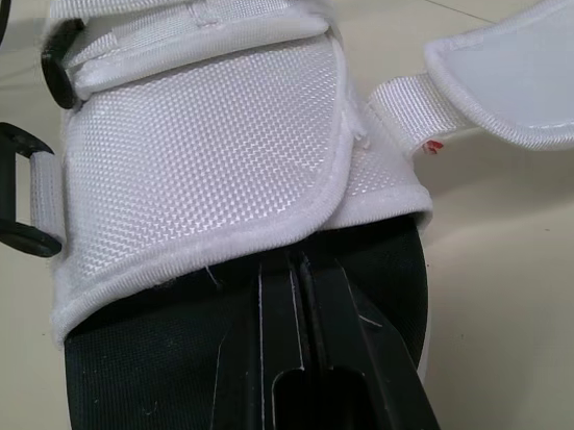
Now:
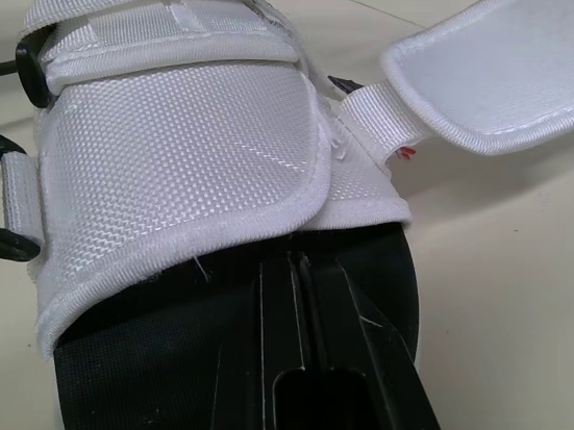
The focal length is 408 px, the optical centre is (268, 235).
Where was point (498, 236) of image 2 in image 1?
[532, 241]
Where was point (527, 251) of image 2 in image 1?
[564, 257]
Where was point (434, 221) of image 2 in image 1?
[464, 224]
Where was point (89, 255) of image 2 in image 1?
[107, 257]
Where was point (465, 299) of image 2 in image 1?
[493, 306]
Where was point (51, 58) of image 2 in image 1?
[78, 64]
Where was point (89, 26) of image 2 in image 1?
[112, 33]
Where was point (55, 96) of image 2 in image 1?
[82, 100]
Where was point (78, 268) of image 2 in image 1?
[97, 268]
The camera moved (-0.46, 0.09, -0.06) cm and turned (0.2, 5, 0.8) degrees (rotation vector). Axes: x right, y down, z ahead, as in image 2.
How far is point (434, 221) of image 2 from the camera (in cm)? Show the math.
Same point in image 1: (464, 224)
Lens distortion: small
Without the rotation = (464, 224) rotated by (-0.2, -5, -0.8) degrees = (422, 223)
Shift in x = 422 - 434 = -12 px
Pixels from centre = 422 - 268 = 154 px
Depth = (focal length * move right - pixels from centre * move ahead) / shift = (408 * (-0.46) - 154 * (-0.06)) / (-12) = (-187.68 - (-9.24)) / (-12) = -178.44 / (-12) = 14.9 cm
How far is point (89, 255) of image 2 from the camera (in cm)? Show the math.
Same point in image 1: (107, 257)
Lens distortion: small
Without the rotation = (107, 257) rotated by (-0.2, -5, -0.8) degrees = (65, 262)
Shift in x = 65 - 89 = -24 px
Pixels from centre = 65 - 268 = -203 px
Depth = (focal length * move right - pixels from centre * move ahead) / shift = (408 * (-0.46) - (-203) * (-0.06)) / (-24) = (-187.68 - 12.18) / (-24) = -199.86 / (-24) = 8.3 cm
